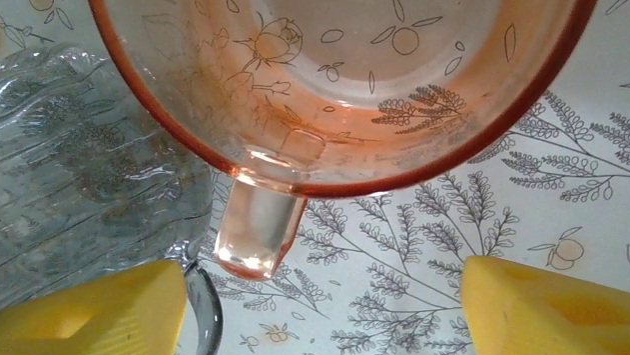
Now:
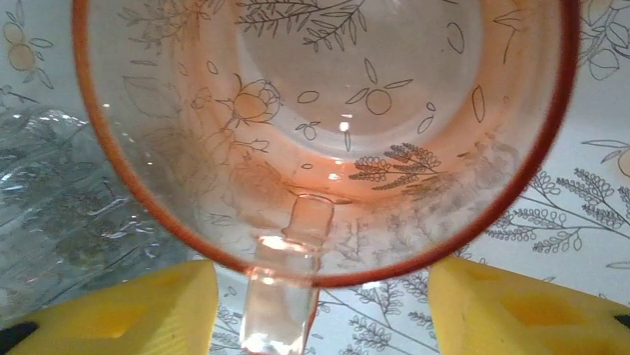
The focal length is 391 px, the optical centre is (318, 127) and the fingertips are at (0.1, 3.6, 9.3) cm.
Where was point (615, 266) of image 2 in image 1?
out of view
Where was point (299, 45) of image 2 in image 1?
out of view
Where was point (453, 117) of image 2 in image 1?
[480, 56]
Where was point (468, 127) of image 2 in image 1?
[497, 67]
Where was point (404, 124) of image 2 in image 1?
[431, 65]
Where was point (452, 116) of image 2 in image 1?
[479, 55]
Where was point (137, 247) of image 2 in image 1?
[157, 183]
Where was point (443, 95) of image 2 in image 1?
[473, 33]
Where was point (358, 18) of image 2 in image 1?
out of view
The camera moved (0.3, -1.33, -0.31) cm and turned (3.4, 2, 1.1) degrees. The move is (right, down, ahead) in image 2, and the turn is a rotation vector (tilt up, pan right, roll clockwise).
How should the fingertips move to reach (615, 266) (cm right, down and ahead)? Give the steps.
In image 1: out of view, so can't triangulate
Depth ≈ 14.0 cm
Right of the camera ≈ 10.8 cm
Down from the camera ≈ 5.0 cm
From the fingertips = (right, down, depth) - fingertips = (10.8, 5.0, 14.0) - (0.1, 3.6, 9.3) = (10.7, 1.4, 4.7) cm
Between the fingers? no
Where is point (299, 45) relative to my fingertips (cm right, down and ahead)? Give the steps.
In image 1: out of view, so can't triangulate
Depth ≈ 14.3 cm
Right of the camera = (x - centre x) × depth / focal length = (299 - 318) × 14.3 / 391 = -0.7 cm
Down from the camera = (y - centre y) × depth / focal length = (45 - 127) × 14.3 / 391 = -3.0 cm
From the fingertips = (right, down, depth) - fingertips = (-0.7, -3.0, 14.3) - (0.1, 3.6, 9.3) = (-0.8, -6.6, 5.0) cm
Between the fingers? no
